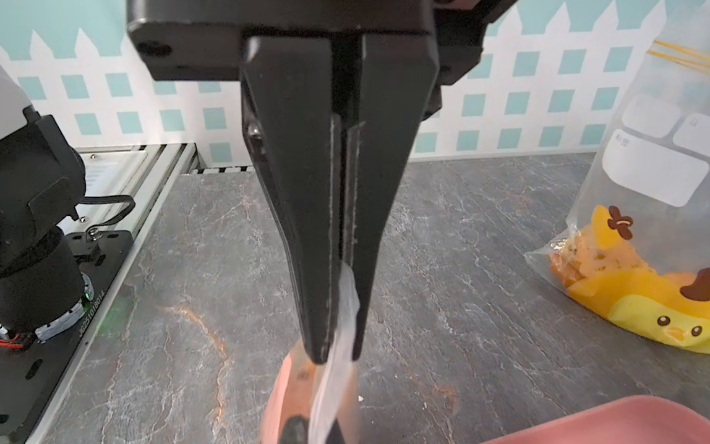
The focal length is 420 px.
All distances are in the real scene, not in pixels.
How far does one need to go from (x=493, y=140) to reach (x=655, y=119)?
0.36 metres

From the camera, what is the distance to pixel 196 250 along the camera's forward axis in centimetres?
39.2

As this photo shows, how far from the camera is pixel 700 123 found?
0.26 metres

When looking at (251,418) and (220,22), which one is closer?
(220,22)

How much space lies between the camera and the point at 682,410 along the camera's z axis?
0.861ft

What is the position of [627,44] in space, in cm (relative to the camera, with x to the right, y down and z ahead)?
(34.8, -21.6, 57.2)

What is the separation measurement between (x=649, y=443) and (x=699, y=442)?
26 millimetres

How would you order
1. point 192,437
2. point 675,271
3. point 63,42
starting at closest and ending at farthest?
1. point 192,437
2. point 675,271
3. point 63,42

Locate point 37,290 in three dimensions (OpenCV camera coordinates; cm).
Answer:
(-22.6, 4.5, 27.4)

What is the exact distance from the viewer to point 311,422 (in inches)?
3.51

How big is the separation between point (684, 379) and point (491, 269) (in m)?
0.14

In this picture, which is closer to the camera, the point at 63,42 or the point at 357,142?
the point at 357,142

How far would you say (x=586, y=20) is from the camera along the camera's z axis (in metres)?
0.55

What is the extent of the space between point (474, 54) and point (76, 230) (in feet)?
1.40

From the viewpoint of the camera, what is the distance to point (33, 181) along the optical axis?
0.793 ft

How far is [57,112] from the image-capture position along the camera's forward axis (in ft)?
1.76

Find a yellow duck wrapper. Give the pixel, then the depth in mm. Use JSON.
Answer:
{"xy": [693, 303], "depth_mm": 295}

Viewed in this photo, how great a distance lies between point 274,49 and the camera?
0.09m
